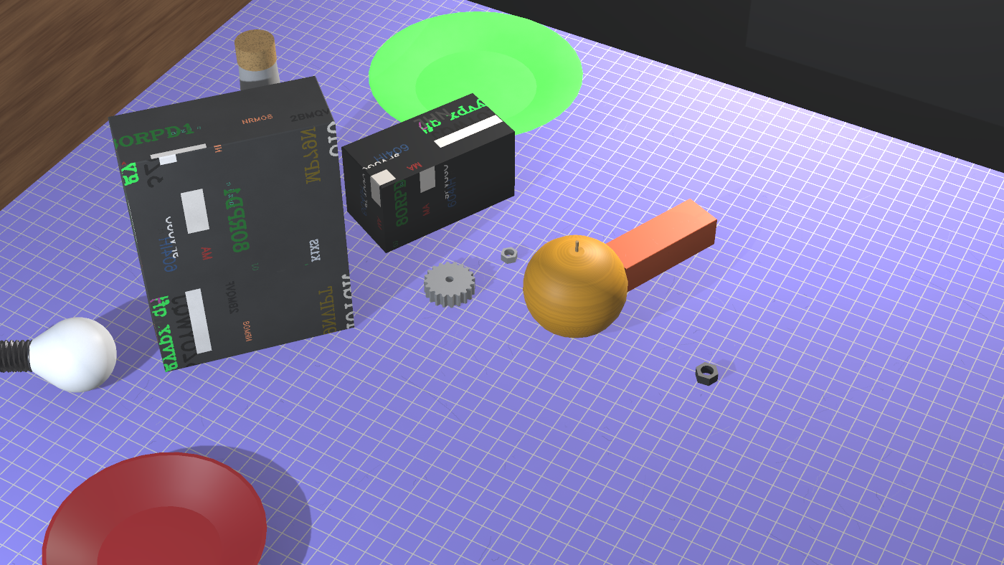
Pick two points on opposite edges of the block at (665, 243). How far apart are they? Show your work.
Physical size ≈ 4.3 cm
Endpoints: (652, 219), (676, 264)
Size in pixels = sqrt((676 - 652)^2 + (264 - 219)^2) = 51 px
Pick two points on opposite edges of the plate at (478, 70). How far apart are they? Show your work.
Physical size ≈ 20.3 cm
Endpoints: (373, 58), (582, 82)
Size in pixels = sqrt((582 - 373)^2 + (82 - 58)^2) = 210 px
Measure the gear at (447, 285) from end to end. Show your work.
Physical size ≈ 4.2 cm
Endpoints: (424, 285), (475, 285)
Size in pixels = 475 - 424 = 51 px
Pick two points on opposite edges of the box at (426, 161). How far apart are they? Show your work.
Physical size ≈ 9.7 cm
Endpoints: (409, 119), (452, 223)
Size in pixels = sqrt((452 - 409)^2 + (223 - 119)^2) = 113 px
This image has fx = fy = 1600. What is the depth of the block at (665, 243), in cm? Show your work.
Distance = focal length * physical size / size in pixels = 1600 * 4.3 / 51 = 134.9 cm
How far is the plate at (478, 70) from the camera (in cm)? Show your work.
Distance = focal length * physical size / size in pixels = 1600 * 20.3 / 210 = 154.7 cm
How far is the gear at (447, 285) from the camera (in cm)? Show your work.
Distance = focal length * physical size / size in pixels = 1600 * 4.2 / 51 = 131.8 cm
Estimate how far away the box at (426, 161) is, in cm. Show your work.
Distance = focal length * physical size / size in pixels = 1600 * 9.7 / 113 = 137.3 cm
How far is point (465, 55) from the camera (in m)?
1.570
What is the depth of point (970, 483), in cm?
118.8
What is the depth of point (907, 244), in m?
1.377
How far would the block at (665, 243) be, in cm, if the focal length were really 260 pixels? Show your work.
Distance = focal length * physical size / size in pixels = 260 * 4.3 / 51 = 21.9 cm
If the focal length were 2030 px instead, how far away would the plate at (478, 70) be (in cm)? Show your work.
Distance = focal length * physical size / size in pixels = 2030 * 20.3 / 210 = 196.2 cm
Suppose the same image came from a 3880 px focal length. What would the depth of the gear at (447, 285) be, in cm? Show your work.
Distance = focal length * physical size / size in pixels = 3880 * 4.2 / 51 = 319.5 cm
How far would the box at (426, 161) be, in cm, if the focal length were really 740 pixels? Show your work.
Distance = focal length * physical size / size in pixels = 740 * 9.7 / 113 = 63.5 cm
